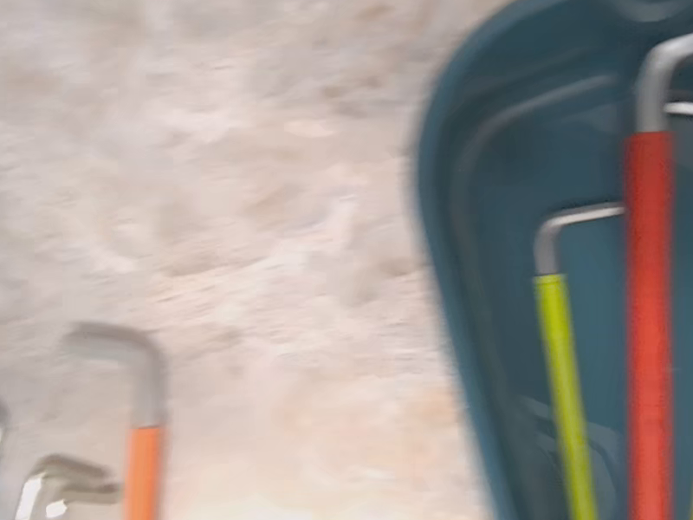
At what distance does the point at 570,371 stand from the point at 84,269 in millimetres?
201

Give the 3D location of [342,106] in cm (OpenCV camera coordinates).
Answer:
(0.0, -5.7, 23.7)

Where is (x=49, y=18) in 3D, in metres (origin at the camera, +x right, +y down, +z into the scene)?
(-0.120, -0.092, 0.257)

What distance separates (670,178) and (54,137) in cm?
24.5

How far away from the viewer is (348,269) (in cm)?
23.6

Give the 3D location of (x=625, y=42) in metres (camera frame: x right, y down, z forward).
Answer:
(0.104, -0.075, 0.209)

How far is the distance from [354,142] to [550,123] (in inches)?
3.05

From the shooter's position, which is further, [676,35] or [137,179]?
[137,179]

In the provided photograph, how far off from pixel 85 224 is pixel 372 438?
5.67 inches

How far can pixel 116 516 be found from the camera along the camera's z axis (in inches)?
9.95

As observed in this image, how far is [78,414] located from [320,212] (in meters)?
0.13

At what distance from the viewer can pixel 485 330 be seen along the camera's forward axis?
0.739 feet

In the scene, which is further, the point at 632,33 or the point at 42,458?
the point at 42,458

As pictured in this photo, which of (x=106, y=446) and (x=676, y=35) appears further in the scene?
(x=106, y=446)

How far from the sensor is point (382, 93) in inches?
9.23

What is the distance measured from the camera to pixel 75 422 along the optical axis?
0.836 ft

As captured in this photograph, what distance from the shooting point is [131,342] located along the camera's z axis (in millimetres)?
251

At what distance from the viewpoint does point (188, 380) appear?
0.25m

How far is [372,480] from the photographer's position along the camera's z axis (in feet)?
0.77

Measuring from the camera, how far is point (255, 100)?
24.3 cm

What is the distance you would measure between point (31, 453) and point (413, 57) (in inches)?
8.69
